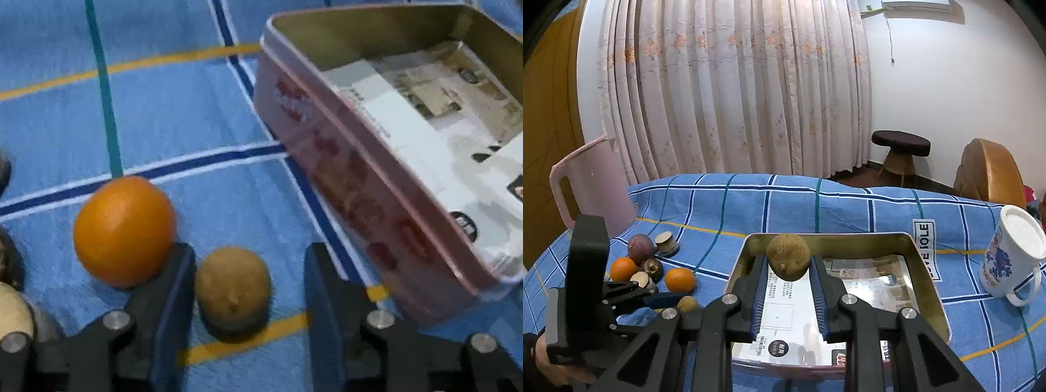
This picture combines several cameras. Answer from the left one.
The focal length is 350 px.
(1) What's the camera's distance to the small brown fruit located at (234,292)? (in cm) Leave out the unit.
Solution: 9.9
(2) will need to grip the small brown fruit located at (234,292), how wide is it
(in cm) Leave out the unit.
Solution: 2.4
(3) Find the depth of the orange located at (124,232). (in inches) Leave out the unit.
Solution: 4.0
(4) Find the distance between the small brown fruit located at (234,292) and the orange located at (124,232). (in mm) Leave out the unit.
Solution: 38
